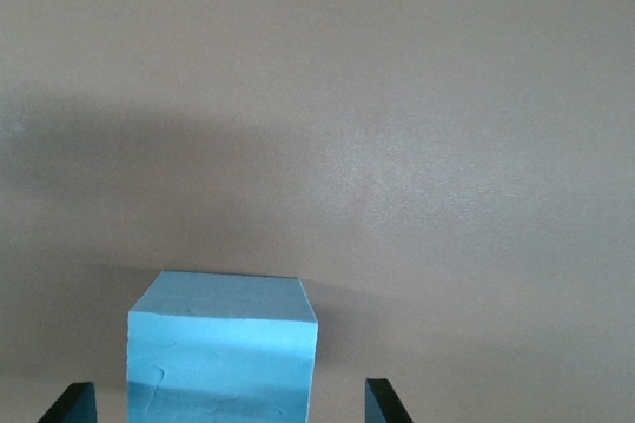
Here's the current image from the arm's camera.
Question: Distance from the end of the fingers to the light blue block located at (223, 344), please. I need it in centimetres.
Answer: 2.6cm

